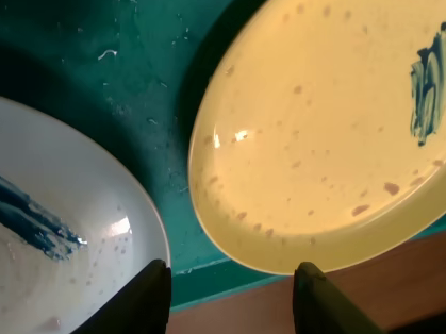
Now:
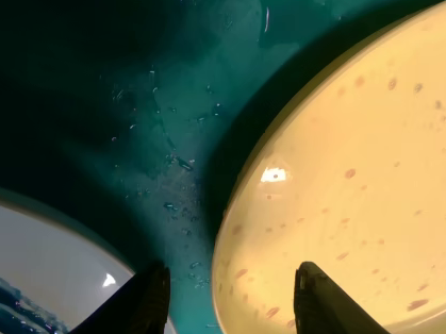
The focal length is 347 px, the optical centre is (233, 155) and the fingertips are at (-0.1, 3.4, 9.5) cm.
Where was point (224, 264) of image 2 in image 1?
[197, 172]
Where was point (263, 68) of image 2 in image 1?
out of view
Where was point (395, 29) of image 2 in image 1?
out of view
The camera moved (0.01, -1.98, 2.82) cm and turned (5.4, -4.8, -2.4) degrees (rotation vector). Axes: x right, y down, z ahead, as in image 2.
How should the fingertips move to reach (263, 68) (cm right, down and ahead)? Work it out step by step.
In image 1: out of view, so can't triangulate
Estimated depth: about 10.4 cm
Right of the camera = (x - centre x) * depth / focal length = (263 - 233) * 10.4 / 347 = 0.9 cm
Down from the camera = (y - centre y) * depth / focal length = (68 - 155) * 10.4 / 347 = -2.6 cm
From the fingertips = (right, down, depth) - fingertips = (0.9, -2.6, 10.4) - (-0.1, 3.4, 9.5) = (1.0, -6.0, 0.9) cm
Between the fingers? no
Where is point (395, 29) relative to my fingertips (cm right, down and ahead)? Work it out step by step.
In image 1: out of view, so can't triangulate
Estimated depth: about 9.6 cm
Right of the camera = (x - centre x) * depth / focal length = (395 - 233) * 9.6 / 347 = 4.5 cm
Down from the camera = (y - centre y) * depth / focal length = (29 - 155) * 9.6 / 347 = -3.5 cm
From the fingertips = (right, down, depth) - fingertips = (4.5, -3.5, 9.6) - (-0.1, 3.4, 9.5) = (4.6, -6.9, 0.1) cm
Between the fingers? no
